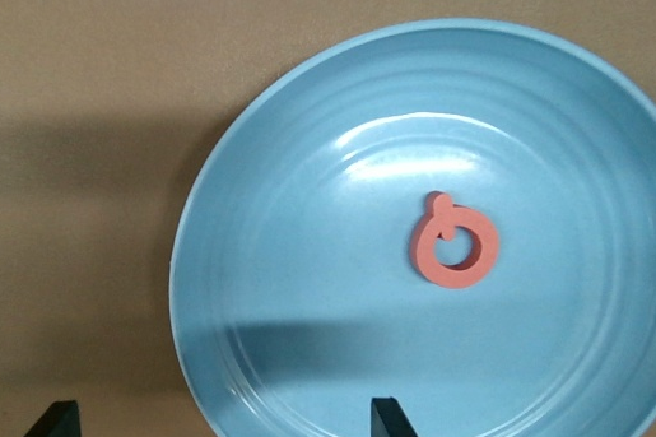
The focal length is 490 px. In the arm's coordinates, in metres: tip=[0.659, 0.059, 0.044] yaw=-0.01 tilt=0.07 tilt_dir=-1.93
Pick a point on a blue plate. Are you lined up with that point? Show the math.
Blue plate: pixel (269, 339)
Going straight down, the gripper lands at: (233, 357)
Offset right in the picture ~ 0.015 m
Offset up in the picture ~ 0.004 m
Picture right, in the arm's axes = (cos(yaw), sin(yaw)) = (cos(-0.01), sin(-0.01)) = (1.000, -0.010)
Picture up, in the arm's axes = (-sin(yaw), cos(yaw)) = (0.010, 1.000)
Move = offset right * picture right + offset up * picture up = 0.015 * (1.000, -0.010) + 0.004 * (0.010, 1.000) = (0.015, 0.004) m
Goal = tip + move = (0.659, 0.059) + (0.015, 0.004) = (0.674, 0.063) m
Distance to move = sqrt(0.015**2 + 0.004**2) = 0.016 m
Lined up (within 0.02 m)? 0.016 < 0.02, so yes
